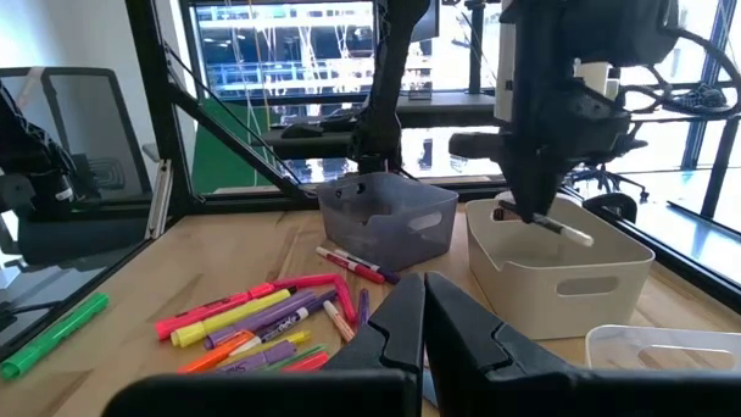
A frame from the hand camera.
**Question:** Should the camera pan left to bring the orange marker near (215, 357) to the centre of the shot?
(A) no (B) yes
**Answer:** (B) yes

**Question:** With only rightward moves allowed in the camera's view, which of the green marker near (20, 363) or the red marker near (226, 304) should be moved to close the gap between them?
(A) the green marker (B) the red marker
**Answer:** (A) the green marker

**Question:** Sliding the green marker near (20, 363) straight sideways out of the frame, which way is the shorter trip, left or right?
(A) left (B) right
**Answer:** (A) left

